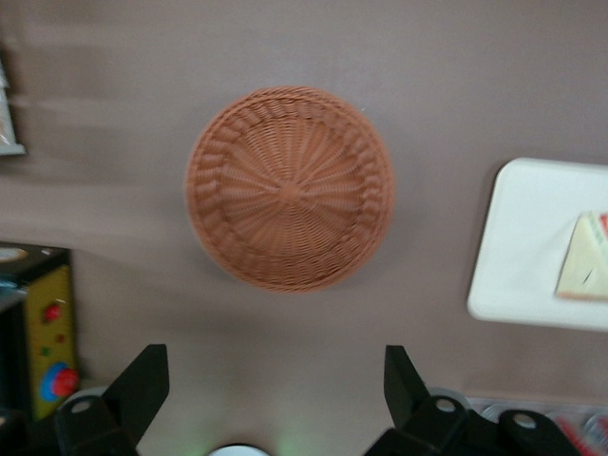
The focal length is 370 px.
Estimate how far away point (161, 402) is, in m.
0.143
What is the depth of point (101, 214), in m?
0.581
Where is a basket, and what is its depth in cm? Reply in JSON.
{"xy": [290, 186], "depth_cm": 55.4}
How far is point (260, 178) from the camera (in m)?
0.553
